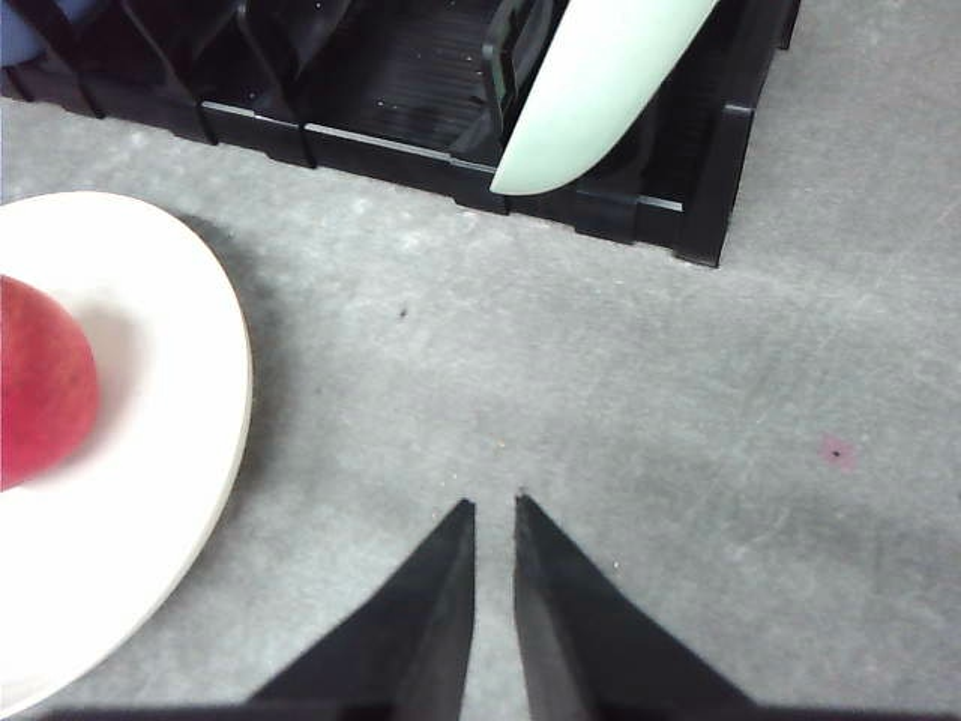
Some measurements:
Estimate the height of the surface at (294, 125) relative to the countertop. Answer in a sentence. Its height is 2.3 cm.
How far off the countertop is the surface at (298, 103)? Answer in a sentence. It's 2.8 cm up.
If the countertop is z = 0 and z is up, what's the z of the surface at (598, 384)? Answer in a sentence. It's 0.0 cm up.
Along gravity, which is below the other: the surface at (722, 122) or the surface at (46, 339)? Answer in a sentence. It's the surface at (46, 339).
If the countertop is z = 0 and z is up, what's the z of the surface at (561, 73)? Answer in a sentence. It's 11.6 cm up.
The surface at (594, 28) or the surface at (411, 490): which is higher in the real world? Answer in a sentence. It's the surface at (594, 28).
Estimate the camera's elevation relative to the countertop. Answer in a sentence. It's 22.7 cm up.
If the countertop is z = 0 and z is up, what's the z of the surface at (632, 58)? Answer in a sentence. It's 11.6 cm up.
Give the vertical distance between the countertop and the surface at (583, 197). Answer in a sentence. Its height is 2.0 cm.
